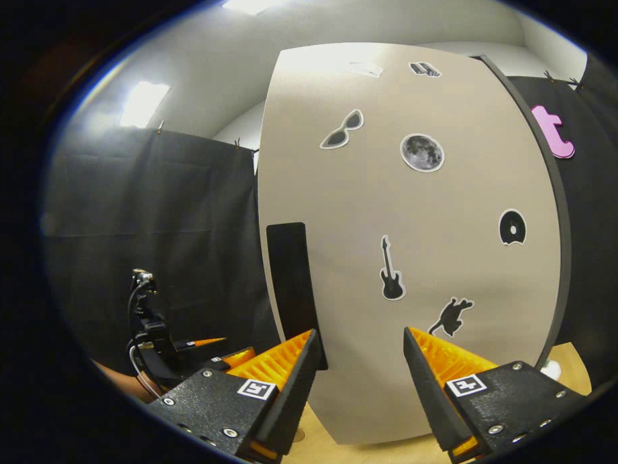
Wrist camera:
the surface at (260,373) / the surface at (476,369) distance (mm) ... 107
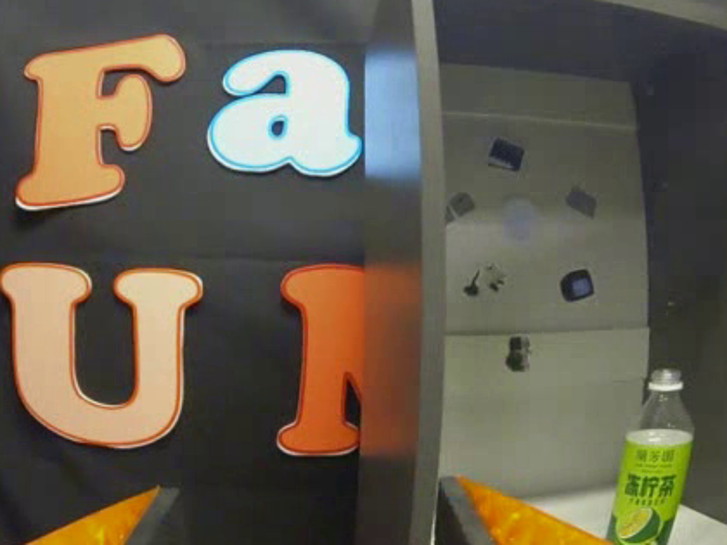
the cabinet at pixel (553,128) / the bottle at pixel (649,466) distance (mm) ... 475
